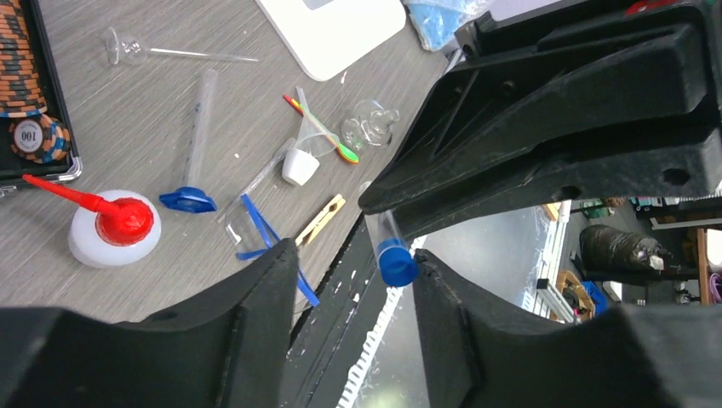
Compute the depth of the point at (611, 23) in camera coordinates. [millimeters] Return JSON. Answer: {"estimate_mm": 115}
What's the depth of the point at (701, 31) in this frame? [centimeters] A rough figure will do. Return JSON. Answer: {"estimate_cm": 10}
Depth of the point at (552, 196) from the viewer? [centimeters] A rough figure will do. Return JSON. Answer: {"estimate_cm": 14}
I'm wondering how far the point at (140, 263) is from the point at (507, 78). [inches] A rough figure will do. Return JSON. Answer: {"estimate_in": 15}
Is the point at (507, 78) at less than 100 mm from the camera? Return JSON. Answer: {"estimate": false}
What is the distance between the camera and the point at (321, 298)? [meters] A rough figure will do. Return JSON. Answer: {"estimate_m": 0.50}
